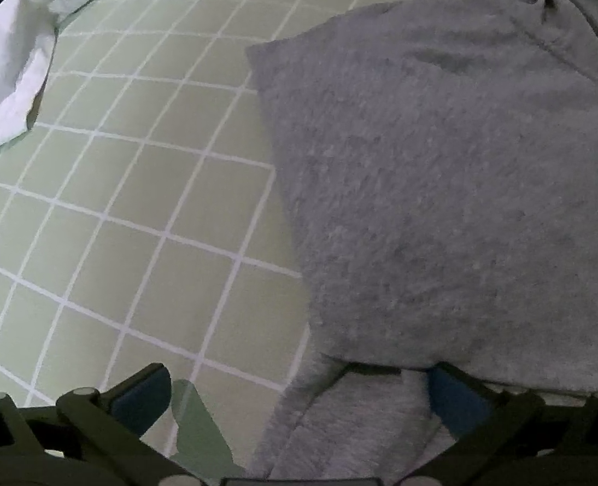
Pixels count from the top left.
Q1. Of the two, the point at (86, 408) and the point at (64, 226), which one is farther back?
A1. The point at (64, 226)

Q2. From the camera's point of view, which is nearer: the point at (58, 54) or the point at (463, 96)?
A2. The point at (463, 96)

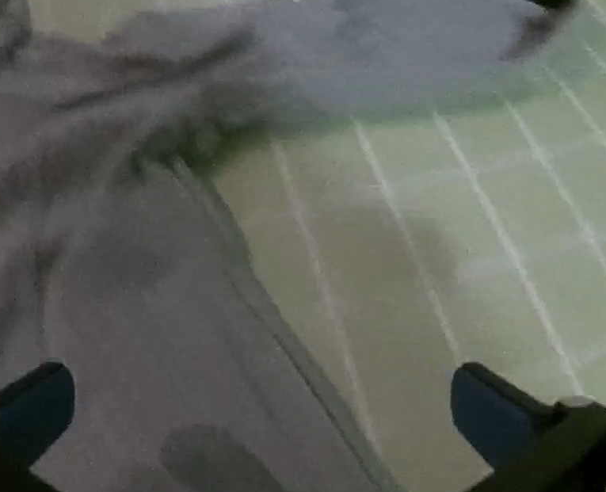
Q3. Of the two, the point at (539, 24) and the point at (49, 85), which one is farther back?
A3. The point at (539, 24)

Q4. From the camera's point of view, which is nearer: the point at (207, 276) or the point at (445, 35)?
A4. The point at (207, 276)

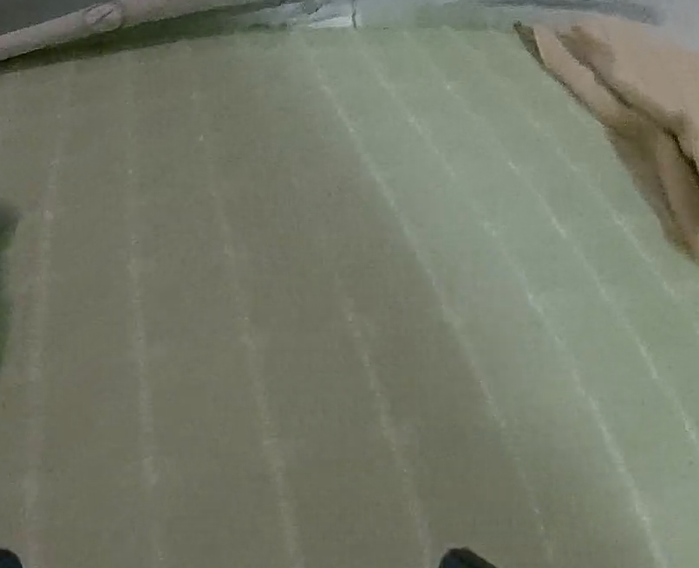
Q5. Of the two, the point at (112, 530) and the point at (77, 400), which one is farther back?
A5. The point at (77, 400)

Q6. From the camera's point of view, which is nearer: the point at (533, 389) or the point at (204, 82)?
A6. The point at (533, 389)

